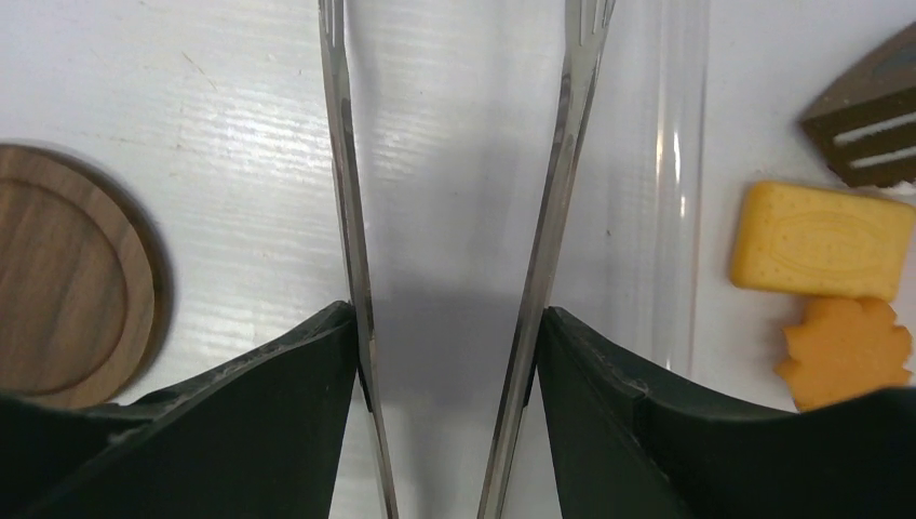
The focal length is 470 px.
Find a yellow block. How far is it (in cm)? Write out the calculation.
Position in the image: (822, 243)
Edges: (739, 231), (904, 257)
Apparent size = sqrt((904 - 739)^2 + (257 - 231)^2) = 167 px
Real size ≈ 5.5 cm
Depth = focal length * real size / apparent size = 470 * 5.5 / 167 = 15.5 cm
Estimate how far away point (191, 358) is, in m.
0.16
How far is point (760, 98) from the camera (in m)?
0.15
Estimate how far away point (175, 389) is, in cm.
8.1
